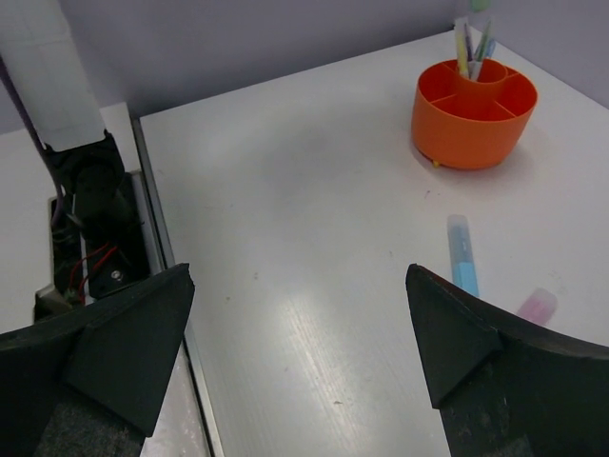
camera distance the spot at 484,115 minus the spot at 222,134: -12.3cm
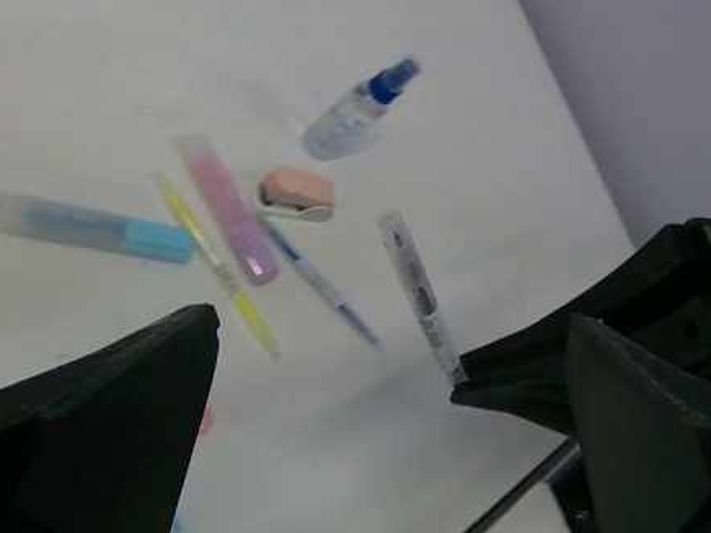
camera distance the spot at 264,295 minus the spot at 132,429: 36.5cm
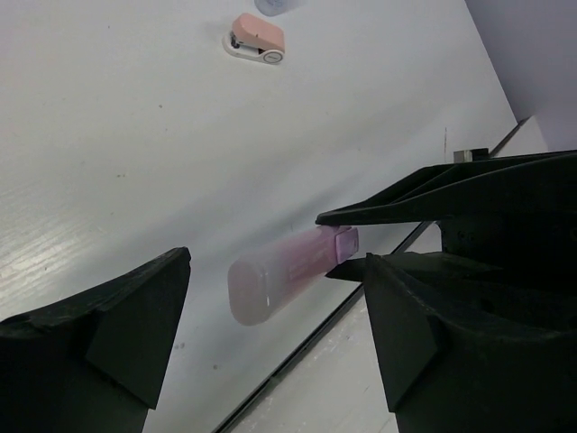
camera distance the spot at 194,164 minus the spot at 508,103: -33.0cm
